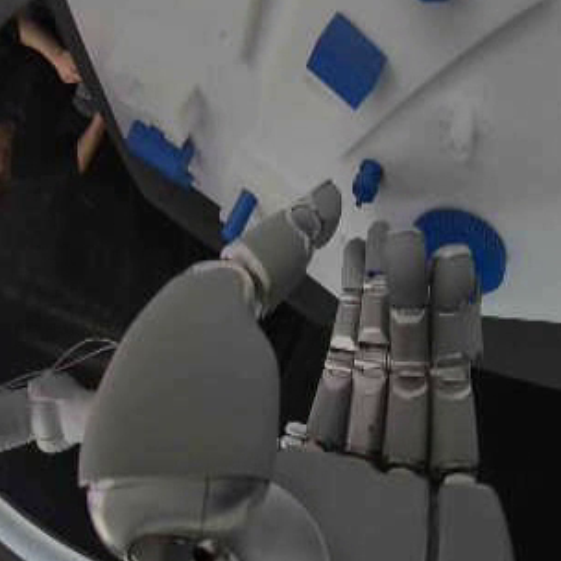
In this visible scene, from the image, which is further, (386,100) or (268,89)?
(268,89)

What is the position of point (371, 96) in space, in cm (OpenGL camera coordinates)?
(3.4, 5.8, -8.4)

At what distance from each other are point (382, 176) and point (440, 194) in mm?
32

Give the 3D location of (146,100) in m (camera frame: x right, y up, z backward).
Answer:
(-0.105, 0.114, -0.164)

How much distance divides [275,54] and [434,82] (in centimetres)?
6.6

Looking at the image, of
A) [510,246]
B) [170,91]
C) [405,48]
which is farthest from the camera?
[170,91]

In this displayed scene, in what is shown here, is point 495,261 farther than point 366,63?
Yes

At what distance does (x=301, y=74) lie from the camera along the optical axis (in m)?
0.096

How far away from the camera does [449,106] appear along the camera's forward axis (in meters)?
0.073

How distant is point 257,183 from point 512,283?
190mm

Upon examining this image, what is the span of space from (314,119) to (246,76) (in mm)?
42

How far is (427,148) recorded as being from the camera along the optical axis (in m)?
0.094

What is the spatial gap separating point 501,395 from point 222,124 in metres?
0.394

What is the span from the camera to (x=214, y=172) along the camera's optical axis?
24.0 centimetres

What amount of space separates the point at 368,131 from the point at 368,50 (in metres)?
0.036

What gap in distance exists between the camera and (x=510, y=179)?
0.074m

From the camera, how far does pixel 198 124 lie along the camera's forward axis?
0.183m

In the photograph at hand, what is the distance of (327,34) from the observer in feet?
0.207

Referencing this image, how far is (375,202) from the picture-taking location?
14.7 centimetres

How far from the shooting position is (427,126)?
0.086m

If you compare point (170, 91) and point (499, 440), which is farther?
point (499, 440)

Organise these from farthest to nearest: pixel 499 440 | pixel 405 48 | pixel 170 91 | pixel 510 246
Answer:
pixel 499 440 > pixel 170 91 > pixel 510 246 > pixel 405 48

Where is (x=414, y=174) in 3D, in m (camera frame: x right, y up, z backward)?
(0.066, 0.044, -0.111)
